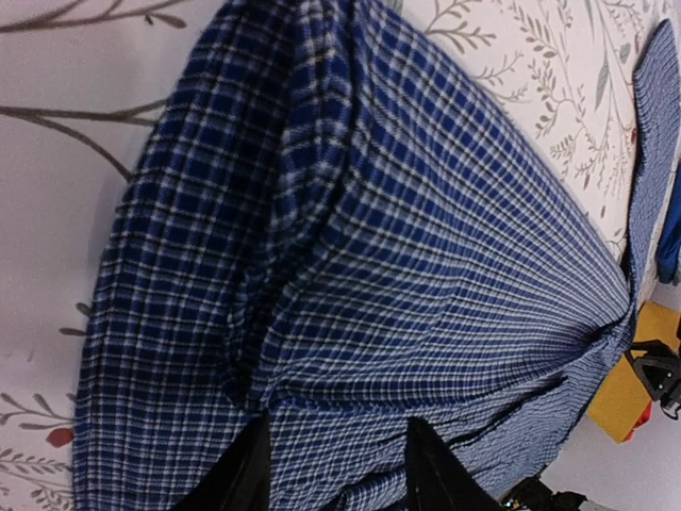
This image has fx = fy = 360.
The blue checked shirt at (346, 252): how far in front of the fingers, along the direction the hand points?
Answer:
0.5 inches
